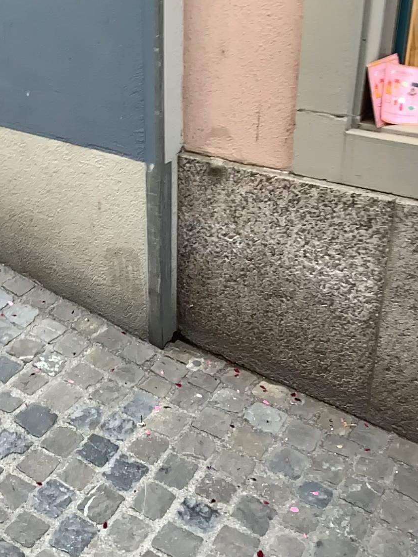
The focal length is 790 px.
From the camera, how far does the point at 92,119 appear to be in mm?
2193

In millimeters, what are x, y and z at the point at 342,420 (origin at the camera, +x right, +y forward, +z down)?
(368, 2254, 392)

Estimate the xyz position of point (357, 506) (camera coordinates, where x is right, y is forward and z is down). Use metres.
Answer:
(0.36, 1.99, 0.55)

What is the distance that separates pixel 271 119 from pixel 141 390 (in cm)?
84

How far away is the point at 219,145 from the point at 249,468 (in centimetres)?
85

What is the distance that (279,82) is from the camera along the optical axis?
1.98 meters

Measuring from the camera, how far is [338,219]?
204 cm

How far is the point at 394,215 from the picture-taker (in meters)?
1.97

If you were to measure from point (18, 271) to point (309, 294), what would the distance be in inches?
39.9

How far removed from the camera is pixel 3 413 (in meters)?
2.12

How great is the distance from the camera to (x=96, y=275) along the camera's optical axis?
2446mm

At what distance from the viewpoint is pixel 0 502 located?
6.16 feet

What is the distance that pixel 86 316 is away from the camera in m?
2.50

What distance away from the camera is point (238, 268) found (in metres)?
2.26

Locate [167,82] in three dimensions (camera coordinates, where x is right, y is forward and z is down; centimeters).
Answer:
(-11, 207, -52)
